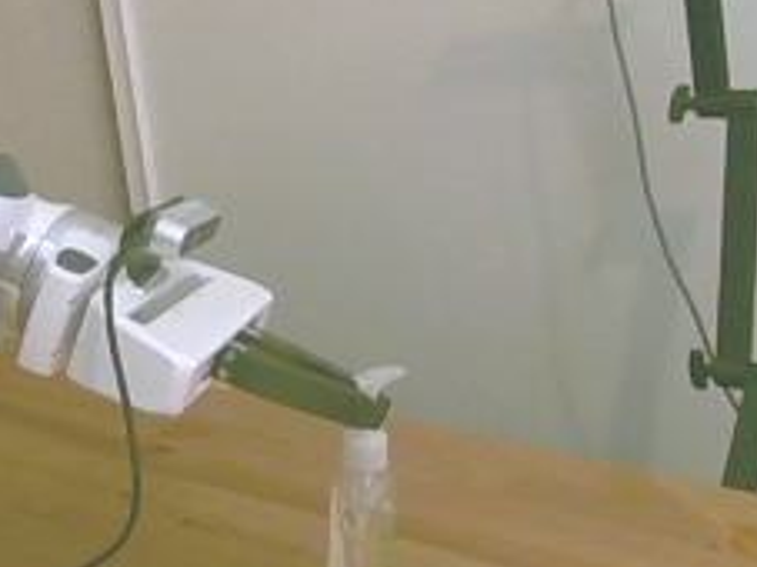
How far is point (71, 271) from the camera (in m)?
0.747
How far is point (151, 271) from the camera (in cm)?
80.4
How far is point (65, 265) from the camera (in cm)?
75.3
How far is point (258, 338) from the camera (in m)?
0.810
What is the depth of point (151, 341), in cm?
71.6
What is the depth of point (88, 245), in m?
0.787
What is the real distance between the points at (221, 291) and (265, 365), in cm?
8.6
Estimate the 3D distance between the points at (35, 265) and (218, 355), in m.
0.122
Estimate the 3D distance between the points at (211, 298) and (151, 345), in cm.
12.3
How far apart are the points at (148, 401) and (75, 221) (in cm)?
14.1
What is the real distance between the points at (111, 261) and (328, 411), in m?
0.155
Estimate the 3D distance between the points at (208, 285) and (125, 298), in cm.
10.0
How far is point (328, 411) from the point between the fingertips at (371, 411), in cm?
2.7
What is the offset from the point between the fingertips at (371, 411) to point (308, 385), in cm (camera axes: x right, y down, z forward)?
-3.8, -1.7, -0.7
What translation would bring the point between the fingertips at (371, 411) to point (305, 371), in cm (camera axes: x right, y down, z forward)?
-4.0, -2.4, -0.5
